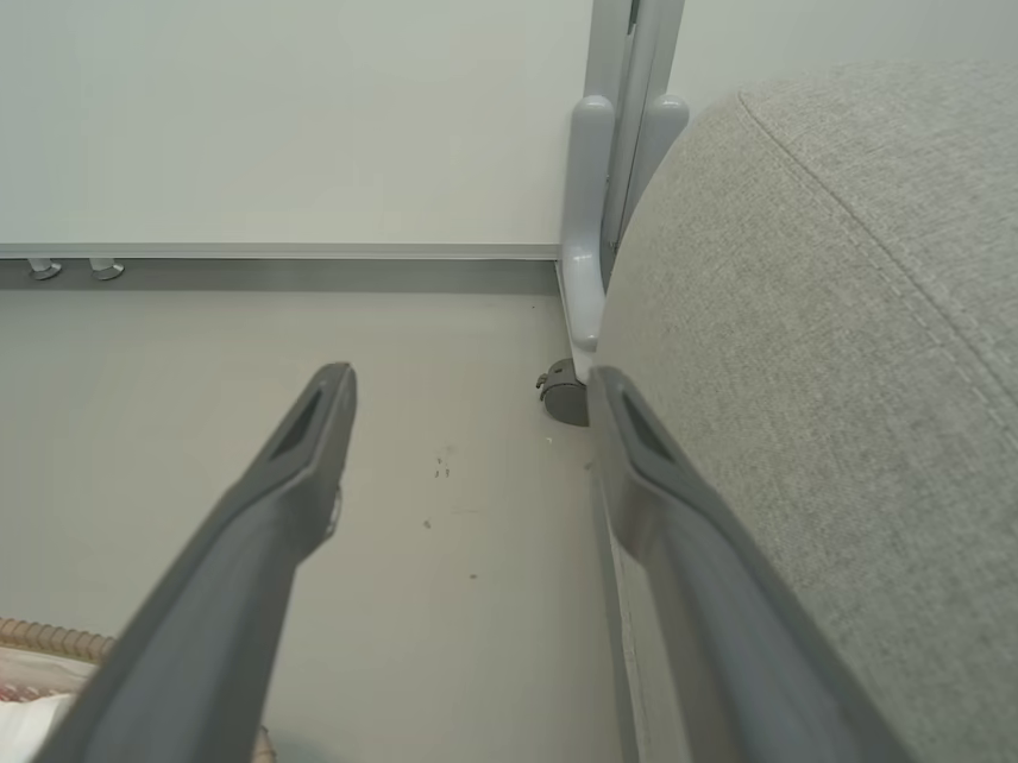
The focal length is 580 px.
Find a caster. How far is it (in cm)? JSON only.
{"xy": [563, 390], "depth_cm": 51.9}
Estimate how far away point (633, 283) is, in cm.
31.5
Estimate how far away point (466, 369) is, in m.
0.594
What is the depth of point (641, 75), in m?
0.521
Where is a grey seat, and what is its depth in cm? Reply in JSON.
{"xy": [906, 319], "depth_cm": 14.7}
